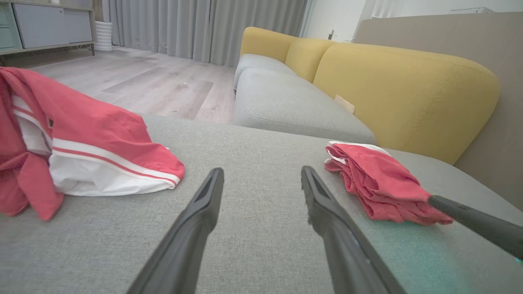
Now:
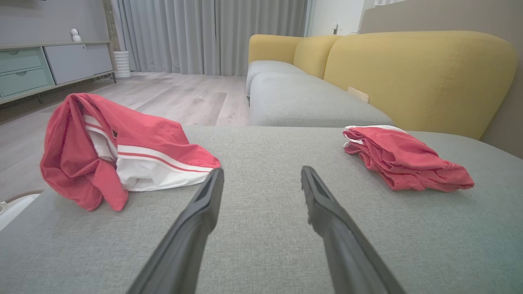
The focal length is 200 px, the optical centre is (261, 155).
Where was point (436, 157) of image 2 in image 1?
[418, 186]
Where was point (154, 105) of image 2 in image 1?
[132, 86]
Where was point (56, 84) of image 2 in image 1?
[24, 48]
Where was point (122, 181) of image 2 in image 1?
[56, 182]
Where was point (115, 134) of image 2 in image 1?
[51, 124]
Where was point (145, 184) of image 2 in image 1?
[86, 187]
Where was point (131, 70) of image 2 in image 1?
[114, 44]
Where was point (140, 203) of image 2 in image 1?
[76, 211]
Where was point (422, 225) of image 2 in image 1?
[397, 263]
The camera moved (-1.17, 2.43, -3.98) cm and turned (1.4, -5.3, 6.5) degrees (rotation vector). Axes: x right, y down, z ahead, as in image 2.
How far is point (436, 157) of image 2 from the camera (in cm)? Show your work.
Match in image 1: (418, 186)
Lens distortion: too large to triangulate
Depth by eye ≈ 32.7 cm
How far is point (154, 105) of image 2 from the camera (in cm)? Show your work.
Match in image 1: (132, 86)
Lens distortion: small
With the camera's turn undone = (132, 86) rotated by (-1.4, 5.3, -6.5) degrees = (151, 108)
Shift in x = 151 - 154 = -3 px, too small to triangulate
Depth by eye ≈ 185.6 cm
